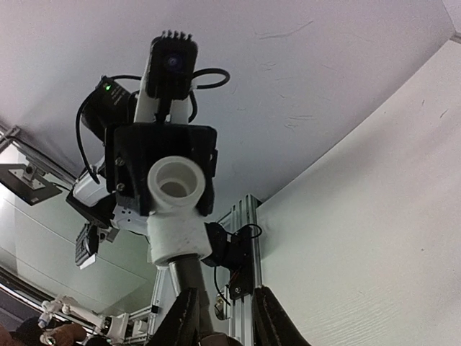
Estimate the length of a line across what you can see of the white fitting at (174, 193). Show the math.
Actual size ≈ 5.8 cm
Endpoints: (171, 156), (181, 254)
Size in pixels = √((181 − 171)² + (254 − 156)²) = 99 px
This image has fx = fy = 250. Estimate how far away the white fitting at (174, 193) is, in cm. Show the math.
Depth = focal length × actual size ÷ size in pixels = 250 × 5.8 ÷ 99 = 14.6 cm
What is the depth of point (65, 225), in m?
1.448
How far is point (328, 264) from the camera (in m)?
0.408
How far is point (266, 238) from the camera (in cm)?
59.8
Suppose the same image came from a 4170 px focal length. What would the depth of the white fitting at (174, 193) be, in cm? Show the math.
Depth = focal length × actual size ÷ size in pixels = 4170 × 5.8 ÷ 99 = 244.3 cm
